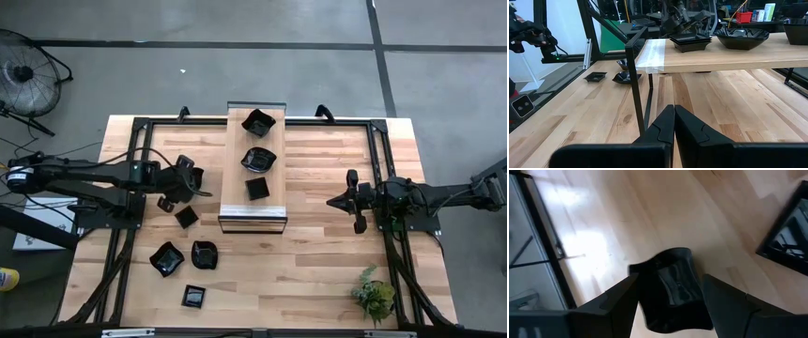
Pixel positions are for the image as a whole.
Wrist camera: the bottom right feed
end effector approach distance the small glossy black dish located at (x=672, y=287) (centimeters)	6
